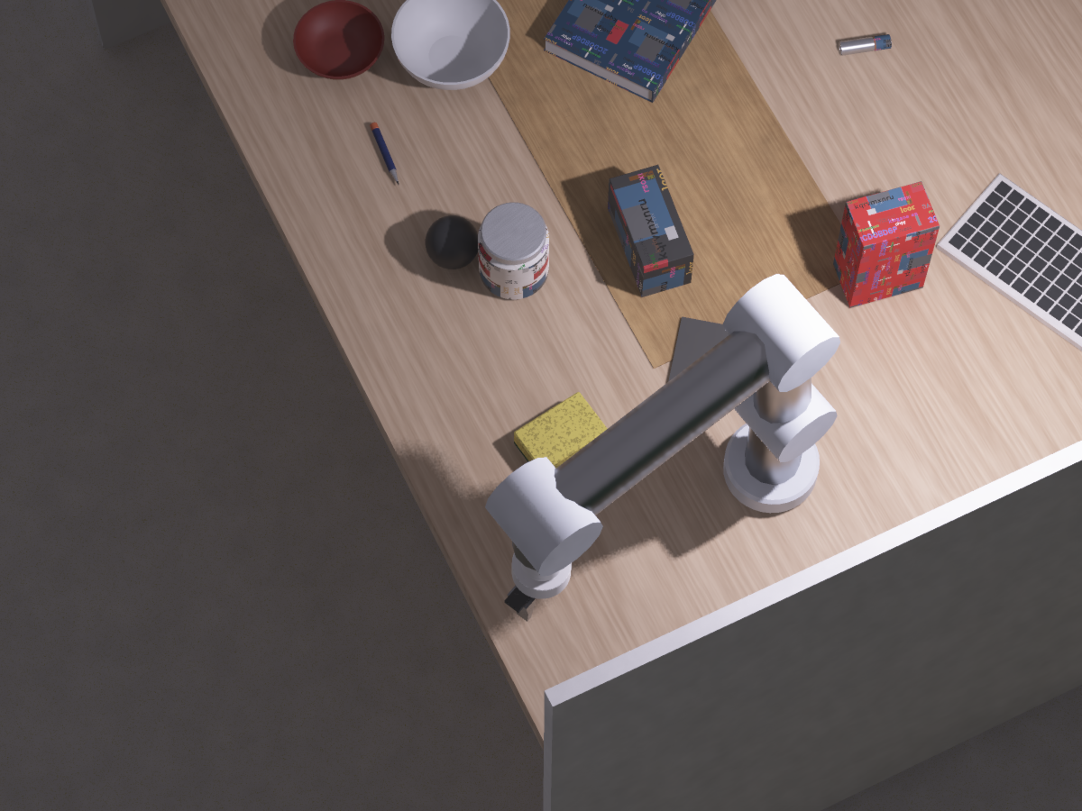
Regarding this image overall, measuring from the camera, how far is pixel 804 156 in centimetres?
369.9

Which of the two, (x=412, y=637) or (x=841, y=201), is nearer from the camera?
(x=841, y=201)

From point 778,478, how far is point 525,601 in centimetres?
39.7

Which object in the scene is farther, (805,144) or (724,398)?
(805,144)

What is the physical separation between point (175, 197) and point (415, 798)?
103.3 cm

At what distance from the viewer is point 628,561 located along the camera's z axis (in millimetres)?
3476

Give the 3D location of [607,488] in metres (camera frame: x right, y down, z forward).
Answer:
(0.070, 0.088, 3.095)

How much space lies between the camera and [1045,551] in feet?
11.52

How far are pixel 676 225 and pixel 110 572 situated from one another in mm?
1168

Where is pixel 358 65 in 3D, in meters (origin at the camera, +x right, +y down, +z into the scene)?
(-0.232, -0.432, 3.745)

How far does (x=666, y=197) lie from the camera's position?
3.58 metres

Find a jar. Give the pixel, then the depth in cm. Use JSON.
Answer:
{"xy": [513, 250], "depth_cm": 352.5}

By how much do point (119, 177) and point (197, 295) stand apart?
24.1 cm

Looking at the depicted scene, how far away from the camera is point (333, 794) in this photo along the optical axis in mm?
4158

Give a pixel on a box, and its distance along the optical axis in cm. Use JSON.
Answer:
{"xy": [650, 231], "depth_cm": 356.5}

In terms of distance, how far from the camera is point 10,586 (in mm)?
4284

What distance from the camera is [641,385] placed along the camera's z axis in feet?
11.71

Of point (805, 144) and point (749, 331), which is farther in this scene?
point (805, 144)

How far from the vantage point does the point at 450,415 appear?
355.2 cm
